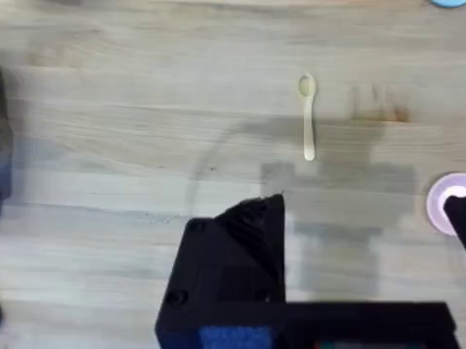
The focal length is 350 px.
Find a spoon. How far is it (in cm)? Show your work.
Position in the image: (306, 80)
Endpoints: (307, 73), (307, 160)
Size in the image = 160 - 73 = 87 px
True size: about 11.2 cm
Depth = focal length * true size / size in the image = 350 * 11.2 / 87 = 45.1 cm
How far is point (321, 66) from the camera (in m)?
0.45
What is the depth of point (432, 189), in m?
0.44
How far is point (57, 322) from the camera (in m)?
0.49
